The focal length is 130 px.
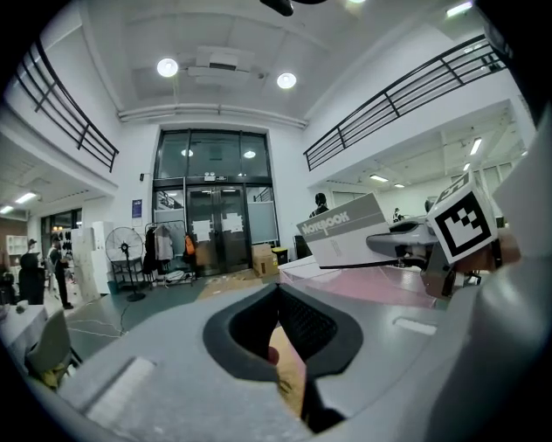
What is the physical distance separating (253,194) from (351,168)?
294.0 centimetres

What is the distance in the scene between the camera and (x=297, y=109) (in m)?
3.800

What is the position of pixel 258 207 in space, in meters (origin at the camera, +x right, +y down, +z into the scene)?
(-0.555, -0.421, 4.025)

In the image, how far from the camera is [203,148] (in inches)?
137.76

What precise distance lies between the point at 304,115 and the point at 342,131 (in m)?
2.017

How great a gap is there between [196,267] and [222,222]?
1.474 metres

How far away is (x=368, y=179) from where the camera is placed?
4293mm

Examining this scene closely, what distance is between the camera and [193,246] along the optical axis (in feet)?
9.542

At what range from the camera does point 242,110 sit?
130.28 inches

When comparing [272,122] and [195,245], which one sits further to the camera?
[272,122]

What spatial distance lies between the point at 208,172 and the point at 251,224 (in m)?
2.058

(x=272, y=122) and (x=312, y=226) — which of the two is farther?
(x=272, y=122)

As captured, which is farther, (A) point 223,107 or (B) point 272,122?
(B) point 272,122

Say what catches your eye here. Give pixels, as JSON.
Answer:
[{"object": "organizer", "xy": [406, 277]}]

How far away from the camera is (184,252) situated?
276.7 cm

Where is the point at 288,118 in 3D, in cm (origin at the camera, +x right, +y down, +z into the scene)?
(44.8, -362.4, 391.6)

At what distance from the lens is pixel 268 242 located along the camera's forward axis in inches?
160.23

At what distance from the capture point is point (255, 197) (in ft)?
13.287
